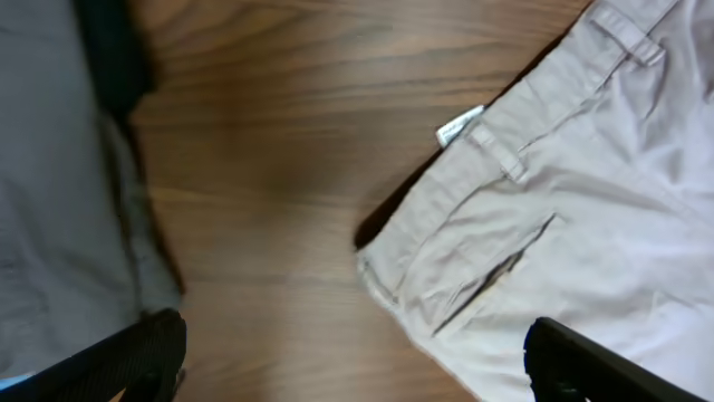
To be in line with the shorts @ (551, 223), the fingertips should slide 159 millimeters right.
To be in line with the grey garment @ (85, 275), the fingertips should slide 186 millimeters left.
Along where the gripper points, the separation between its tips and the grey garment @ (85, 275) is 126 millimeters.
Along the gripper's pointing direction, the shorts @ (551, 223) lies ahead of the fingertips by 189 millimeters.
